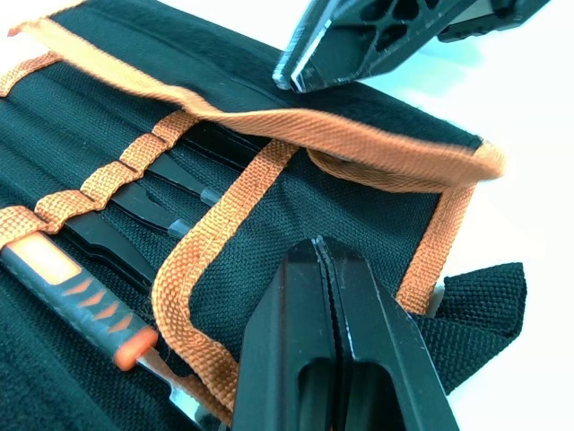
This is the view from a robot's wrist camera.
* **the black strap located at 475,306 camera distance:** 0.086 meters.
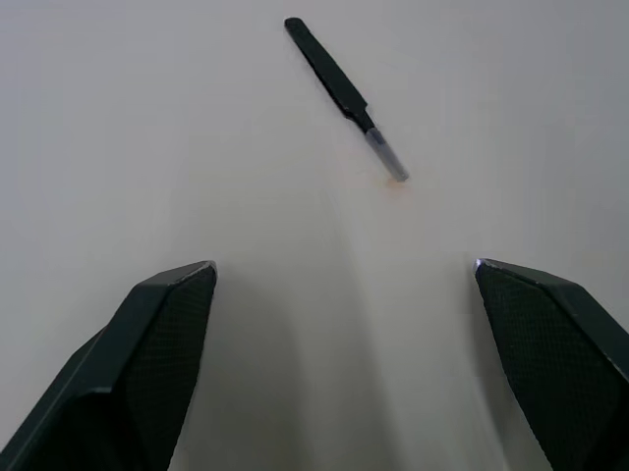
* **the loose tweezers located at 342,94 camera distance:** 0.129 meters.
